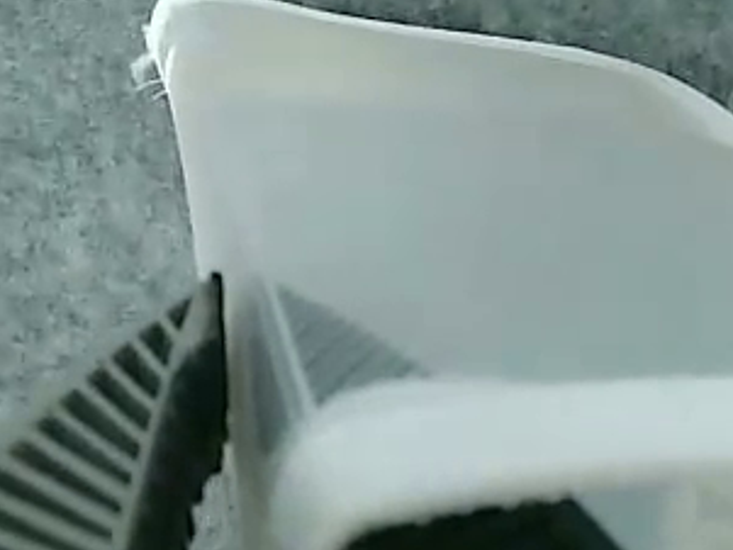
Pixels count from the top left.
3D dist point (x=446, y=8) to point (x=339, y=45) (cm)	4.0
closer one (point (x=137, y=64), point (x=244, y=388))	point (x=244, y=388)
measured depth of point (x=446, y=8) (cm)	29.6
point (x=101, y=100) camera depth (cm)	27.2
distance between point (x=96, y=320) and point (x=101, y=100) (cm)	5.5
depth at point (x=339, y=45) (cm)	27.2
